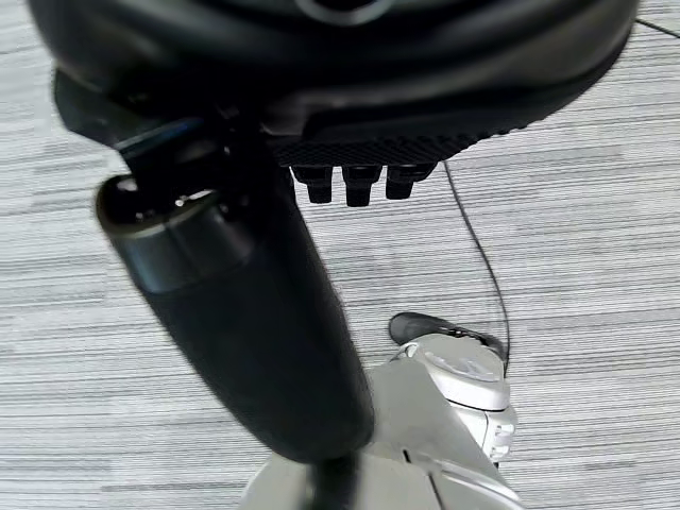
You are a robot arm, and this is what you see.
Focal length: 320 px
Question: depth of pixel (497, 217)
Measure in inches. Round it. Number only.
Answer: 25

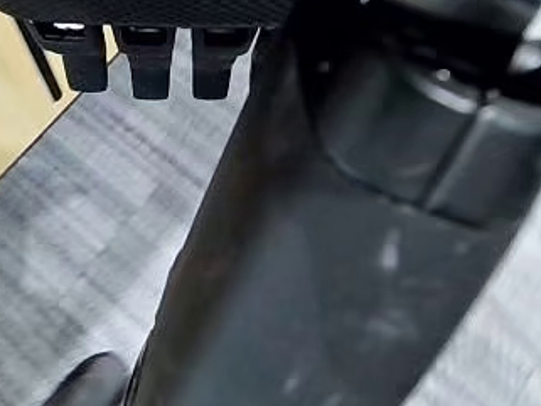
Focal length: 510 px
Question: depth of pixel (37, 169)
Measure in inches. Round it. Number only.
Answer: 24

